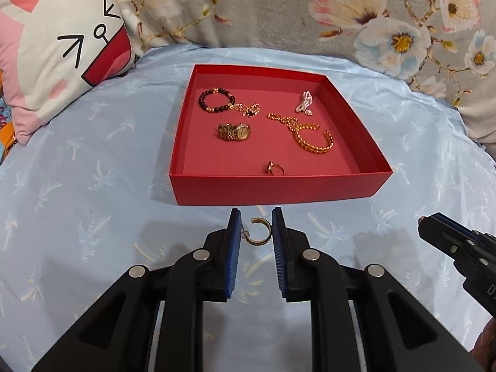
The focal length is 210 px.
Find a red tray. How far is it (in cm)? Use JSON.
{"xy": [227, 181], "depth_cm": 18.2}
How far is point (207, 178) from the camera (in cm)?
17.6
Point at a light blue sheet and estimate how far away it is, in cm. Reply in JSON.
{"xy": [80, 205], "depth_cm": 17.4}
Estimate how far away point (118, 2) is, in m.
0.35
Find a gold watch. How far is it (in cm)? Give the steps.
Pixel: (227, 132)
Endpoints: (217, 132), (250, 132)
Span in pixels = 250 - 217 = 33 px
Physical span ~ 4.3 cm
Depth = focal length * physical span / span in pixels = 210 * 4.3 / 33 = 27.4 cm
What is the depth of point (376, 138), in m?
0.34
